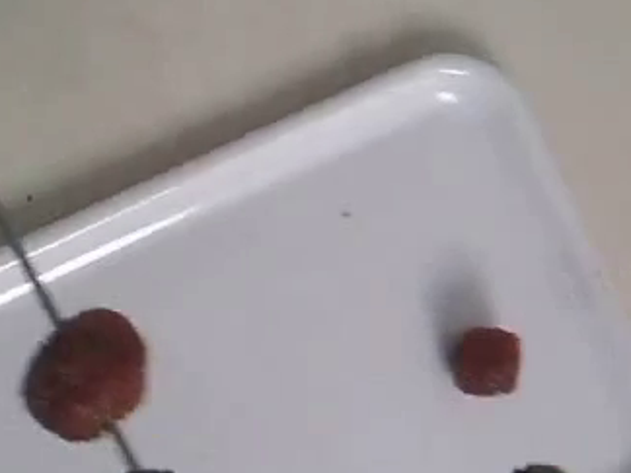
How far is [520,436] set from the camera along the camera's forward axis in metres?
0.353

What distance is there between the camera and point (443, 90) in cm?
35.8

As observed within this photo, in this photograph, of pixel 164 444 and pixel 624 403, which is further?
pixel 624 403

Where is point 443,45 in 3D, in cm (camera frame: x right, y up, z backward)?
(4.8, 7.2, -36.4)

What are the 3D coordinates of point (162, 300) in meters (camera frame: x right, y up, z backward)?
(-0.053, -0.022, -0.335)

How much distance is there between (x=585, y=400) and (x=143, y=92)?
0.198 meters

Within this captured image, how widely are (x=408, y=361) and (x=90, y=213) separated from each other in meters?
0.124

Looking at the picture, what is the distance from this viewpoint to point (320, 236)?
0.346 meters

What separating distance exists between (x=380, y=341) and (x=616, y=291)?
95 mm

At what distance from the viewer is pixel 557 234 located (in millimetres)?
362

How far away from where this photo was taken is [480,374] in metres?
0.333

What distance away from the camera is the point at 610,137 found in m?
0.373

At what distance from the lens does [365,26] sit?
14.14 inches

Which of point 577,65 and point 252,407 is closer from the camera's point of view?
point 252,407

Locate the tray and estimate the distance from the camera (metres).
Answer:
(339, 232), 0.348 metres

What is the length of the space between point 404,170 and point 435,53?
0.047 metres

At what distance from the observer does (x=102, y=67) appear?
0.341m
